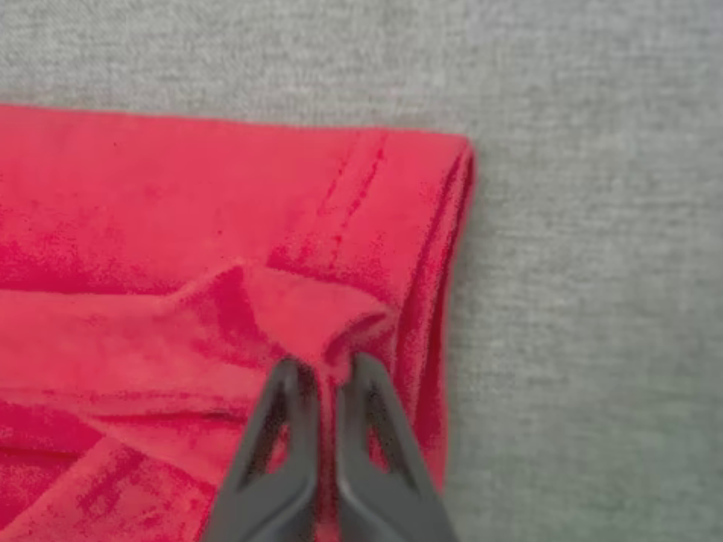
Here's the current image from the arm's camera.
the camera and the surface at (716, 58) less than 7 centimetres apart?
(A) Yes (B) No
(B) No

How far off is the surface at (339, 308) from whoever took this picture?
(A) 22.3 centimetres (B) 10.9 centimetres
(B) 10.9 centimetres

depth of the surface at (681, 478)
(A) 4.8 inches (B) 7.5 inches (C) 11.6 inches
(A) 4.8 inches

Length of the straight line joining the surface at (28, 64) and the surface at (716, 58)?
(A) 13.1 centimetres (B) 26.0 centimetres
(A) 13.1 centimetres

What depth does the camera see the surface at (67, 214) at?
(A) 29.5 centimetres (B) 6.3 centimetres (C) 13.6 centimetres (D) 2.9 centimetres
(C) 13.6 centimetres

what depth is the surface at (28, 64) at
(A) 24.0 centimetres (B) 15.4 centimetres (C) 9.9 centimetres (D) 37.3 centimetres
(B) 15.4 centimetres

